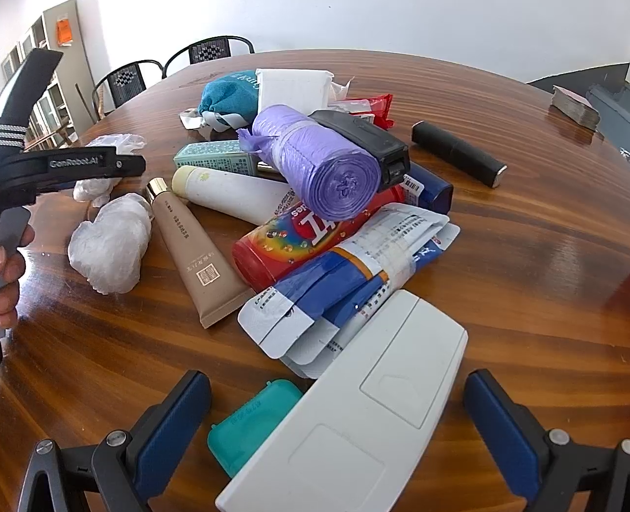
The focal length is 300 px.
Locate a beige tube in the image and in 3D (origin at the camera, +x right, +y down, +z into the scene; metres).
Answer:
[195, 256], at (-0.063, -0.001, 0.150)

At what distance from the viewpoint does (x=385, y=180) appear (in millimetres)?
123

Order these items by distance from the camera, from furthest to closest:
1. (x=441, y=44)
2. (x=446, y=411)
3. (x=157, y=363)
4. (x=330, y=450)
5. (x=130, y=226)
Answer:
(x=441, y=44) > (x=130, y=226) > (x=157, y=363) > (x=446, y=411) > (x=330, y=450)

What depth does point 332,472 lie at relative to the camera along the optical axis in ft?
0.207

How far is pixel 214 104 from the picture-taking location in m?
0.251

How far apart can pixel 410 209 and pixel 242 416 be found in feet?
0.372

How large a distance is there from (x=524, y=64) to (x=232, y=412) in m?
2.029

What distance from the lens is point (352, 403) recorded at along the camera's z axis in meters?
0.079

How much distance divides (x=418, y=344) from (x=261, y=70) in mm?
222

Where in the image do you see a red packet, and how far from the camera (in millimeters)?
(380, 108), 237 millimeters

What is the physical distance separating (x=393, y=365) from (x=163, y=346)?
0.342 feet

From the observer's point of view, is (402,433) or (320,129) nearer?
(402,433)

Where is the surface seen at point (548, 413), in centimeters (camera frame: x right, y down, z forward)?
(10.2, 6.7, 8.9)

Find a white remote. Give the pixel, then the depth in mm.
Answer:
[352,452], 68 mm

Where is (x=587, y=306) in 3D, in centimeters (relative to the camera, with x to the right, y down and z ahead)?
(16.0, 2.5, 12.2)

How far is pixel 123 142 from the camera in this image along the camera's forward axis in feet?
0.730

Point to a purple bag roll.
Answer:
(323, 168)

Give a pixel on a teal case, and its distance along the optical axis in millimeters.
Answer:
(249, 423), 92 millimeters

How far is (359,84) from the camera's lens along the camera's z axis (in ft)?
1.213

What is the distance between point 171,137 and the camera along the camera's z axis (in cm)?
29.2

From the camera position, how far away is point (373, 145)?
119 mm

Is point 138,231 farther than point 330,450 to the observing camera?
Yes
